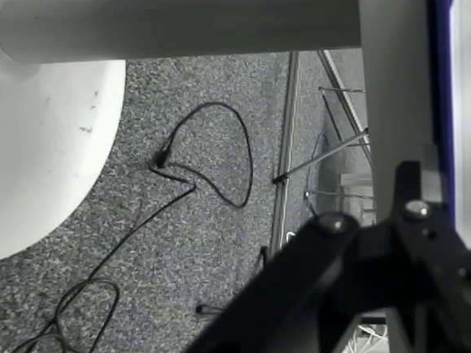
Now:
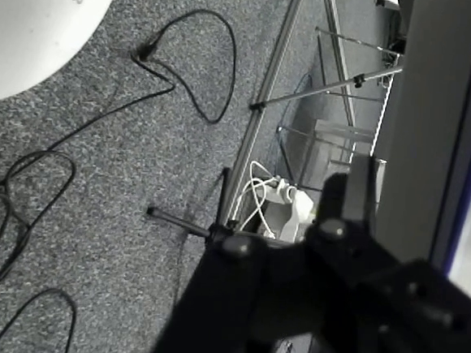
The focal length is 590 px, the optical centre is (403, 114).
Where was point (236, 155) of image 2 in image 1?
[270, 231]
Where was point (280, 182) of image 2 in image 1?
hidden
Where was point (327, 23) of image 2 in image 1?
[329, 80]
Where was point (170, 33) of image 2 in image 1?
[181, 134]
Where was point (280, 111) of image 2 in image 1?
[303, 177]
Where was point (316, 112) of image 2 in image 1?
[338, 167]
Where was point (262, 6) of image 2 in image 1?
[262, 82]
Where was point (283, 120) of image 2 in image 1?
[308, 185]
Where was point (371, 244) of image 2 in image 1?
on the gripper
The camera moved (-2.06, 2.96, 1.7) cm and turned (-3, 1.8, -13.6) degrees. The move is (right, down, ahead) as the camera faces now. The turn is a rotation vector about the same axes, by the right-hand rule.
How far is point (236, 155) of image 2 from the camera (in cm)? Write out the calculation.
Same point in image 1: (270, 231)
Lens distortion: small
Without the rotation = (270, 231) rotated by (3, -1.8, 13.6) degrees = (231, 164)
Parallax in y = 164 - 155 = 9 px, too small to triangulate
Depth by eye ≈ 179.2 cm
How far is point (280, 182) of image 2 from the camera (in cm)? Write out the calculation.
Same point in image 1: hidden, so can't triangulate
Depth by eye ≈ 213.5 cm
